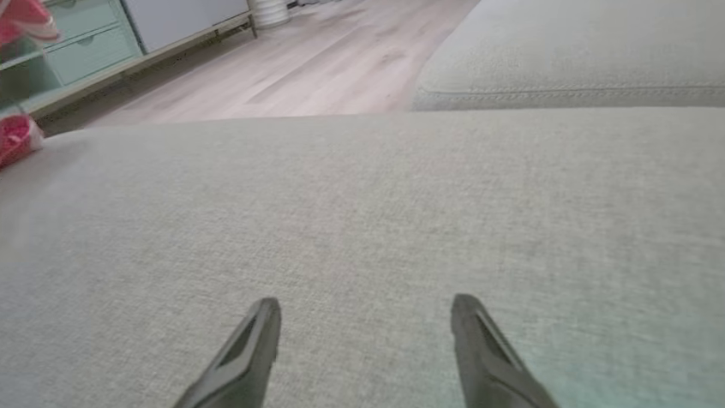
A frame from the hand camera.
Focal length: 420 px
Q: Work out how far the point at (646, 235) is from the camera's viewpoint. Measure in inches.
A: around 5.8 in
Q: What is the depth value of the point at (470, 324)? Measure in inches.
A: around 3.6 in
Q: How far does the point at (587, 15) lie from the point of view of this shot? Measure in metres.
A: around 0.510 m
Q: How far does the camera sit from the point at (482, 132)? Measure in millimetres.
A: around 260 mm
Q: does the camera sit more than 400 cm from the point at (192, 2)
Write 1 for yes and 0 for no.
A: 0
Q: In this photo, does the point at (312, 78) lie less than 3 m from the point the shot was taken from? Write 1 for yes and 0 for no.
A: 1
